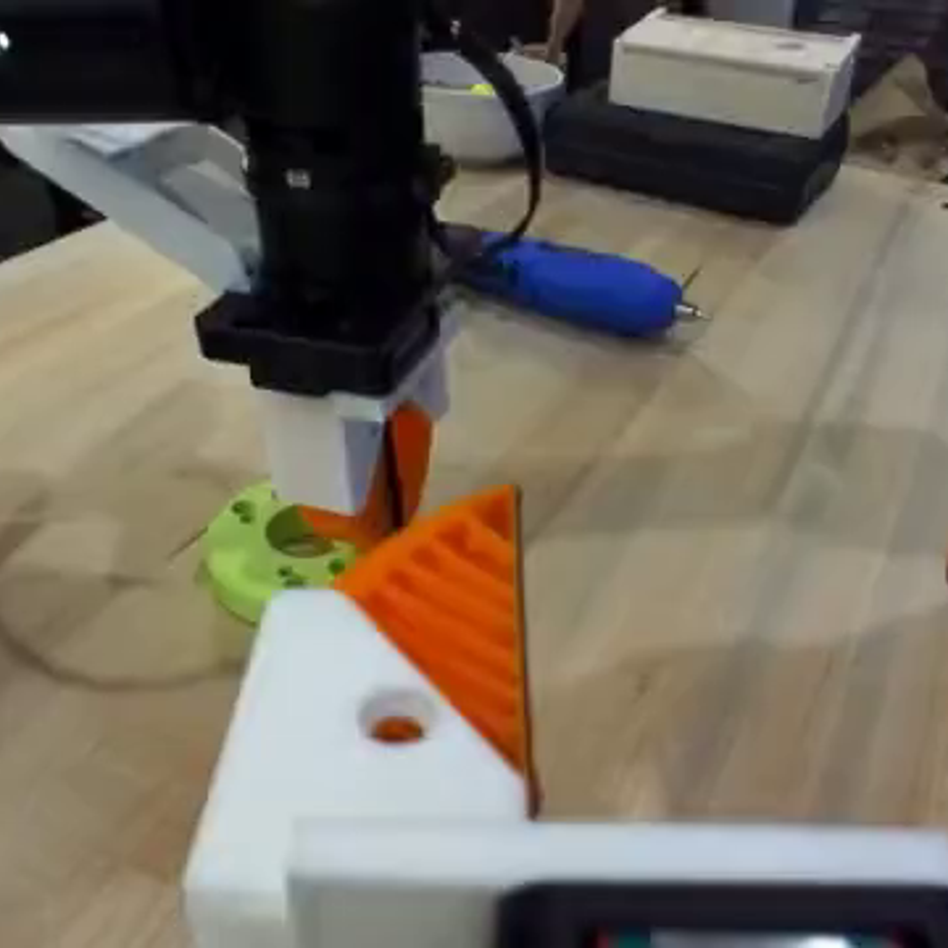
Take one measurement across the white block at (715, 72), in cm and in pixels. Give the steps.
Actual size: about 19.2 cm
Endpoints: (615, 60), (848, 88)
Size in pixels = sqrt((848 - 615)^2 + (88 - 60)^2) = 235 px
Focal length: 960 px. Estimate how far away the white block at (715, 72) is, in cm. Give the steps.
Depth = focal length * actual size / size in pixels = 960 * 19.2 / 235 = 78.4 cm
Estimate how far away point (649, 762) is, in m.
0.347
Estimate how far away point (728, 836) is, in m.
0.104
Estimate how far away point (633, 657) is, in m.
0.387
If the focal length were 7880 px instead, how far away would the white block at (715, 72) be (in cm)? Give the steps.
Depth = focal length * actual size / size in pixels = 7880 * 19.2 / 235 = 643.8 cm
